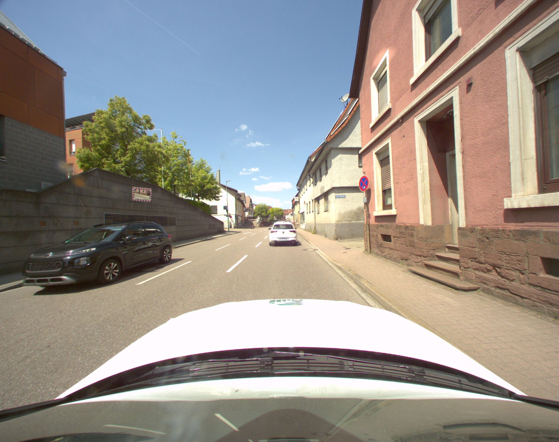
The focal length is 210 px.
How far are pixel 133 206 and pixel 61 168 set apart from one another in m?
3.45

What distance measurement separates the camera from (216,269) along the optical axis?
665 cm

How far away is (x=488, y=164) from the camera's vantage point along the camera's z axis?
11.1ft

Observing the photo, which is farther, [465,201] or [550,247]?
[465,201]

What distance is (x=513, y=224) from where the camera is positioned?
3069 mm

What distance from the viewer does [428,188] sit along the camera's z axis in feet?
16.5

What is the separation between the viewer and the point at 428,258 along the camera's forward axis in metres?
4.97

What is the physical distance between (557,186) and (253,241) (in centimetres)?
1428

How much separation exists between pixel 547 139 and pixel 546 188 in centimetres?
74

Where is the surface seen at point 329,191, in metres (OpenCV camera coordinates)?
(3.19, -1.92, 14.53)

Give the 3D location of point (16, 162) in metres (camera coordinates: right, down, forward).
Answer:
(-11.16, -2.37, 8.76)

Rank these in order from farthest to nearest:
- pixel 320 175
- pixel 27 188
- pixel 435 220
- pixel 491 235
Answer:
pixel 320 175
pixel 27 188
pixel 435 220
pixel 491 235

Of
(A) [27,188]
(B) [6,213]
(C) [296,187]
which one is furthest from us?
(C) [296,187]

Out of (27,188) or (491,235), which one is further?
(27,188)

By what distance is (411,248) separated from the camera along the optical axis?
5.47 meters

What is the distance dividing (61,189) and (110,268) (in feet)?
19.2

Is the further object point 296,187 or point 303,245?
point 296,187

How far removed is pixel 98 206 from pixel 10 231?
3.52 metres

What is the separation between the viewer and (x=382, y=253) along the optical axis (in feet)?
23.3

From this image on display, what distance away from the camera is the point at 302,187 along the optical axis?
30474 millimetres

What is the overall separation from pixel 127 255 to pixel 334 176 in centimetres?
1113

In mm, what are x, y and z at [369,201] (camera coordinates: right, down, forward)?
(3223, -690, 7838)

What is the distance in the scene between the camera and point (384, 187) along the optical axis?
709 cm
